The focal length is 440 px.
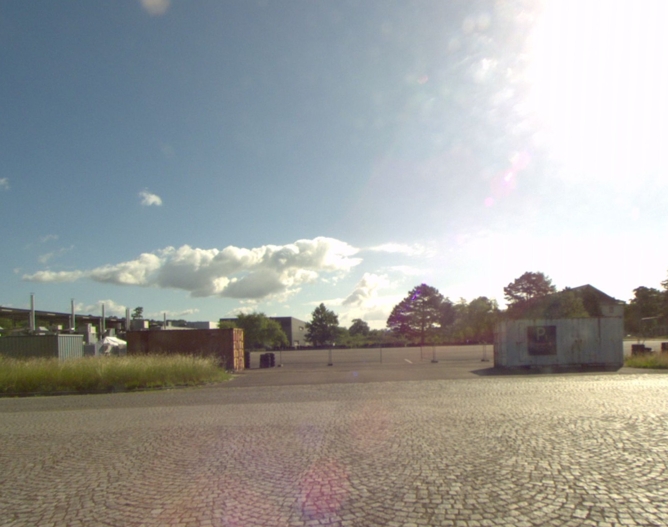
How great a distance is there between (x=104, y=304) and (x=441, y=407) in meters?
79.0

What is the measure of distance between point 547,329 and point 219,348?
708 inches

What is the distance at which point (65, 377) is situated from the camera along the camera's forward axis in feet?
61.1

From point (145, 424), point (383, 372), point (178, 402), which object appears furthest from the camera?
point (383, 372)

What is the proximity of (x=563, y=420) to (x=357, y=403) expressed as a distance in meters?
5.40

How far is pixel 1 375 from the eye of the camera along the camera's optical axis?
63.5 feet

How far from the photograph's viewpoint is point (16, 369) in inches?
808

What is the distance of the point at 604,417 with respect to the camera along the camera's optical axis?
795 centimetres

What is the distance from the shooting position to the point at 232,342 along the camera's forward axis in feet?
83.9

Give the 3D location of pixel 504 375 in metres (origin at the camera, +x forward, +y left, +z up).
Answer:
(18.62, -7.72, -4.96)

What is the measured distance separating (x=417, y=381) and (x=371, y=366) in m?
10.2

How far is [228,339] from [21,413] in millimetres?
13331

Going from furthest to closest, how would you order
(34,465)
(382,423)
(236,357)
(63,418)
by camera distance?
(236,357) > (63,418) > (382,423) > (34,465)

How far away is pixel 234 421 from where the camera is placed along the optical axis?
965 centimetres

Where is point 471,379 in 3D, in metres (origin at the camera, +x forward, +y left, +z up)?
(17.59, -5.84, -4.83)

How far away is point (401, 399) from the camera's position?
40.4 feet

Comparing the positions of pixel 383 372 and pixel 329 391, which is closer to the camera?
pixel 329 391

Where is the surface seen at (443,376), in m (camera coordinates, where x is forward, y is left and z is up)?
(19.42, -5.12, -5.15)

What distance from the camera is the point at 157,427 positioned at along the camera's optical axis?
9.39m

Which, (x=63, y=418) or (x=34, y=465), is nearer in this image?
(x=34, y=465)

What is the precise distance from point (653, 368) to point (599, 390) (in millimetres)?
10005

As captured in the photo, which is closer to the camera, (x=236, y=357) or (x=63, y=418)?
(x=63, y=418)

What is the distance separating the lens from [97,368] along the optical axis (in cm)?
1908
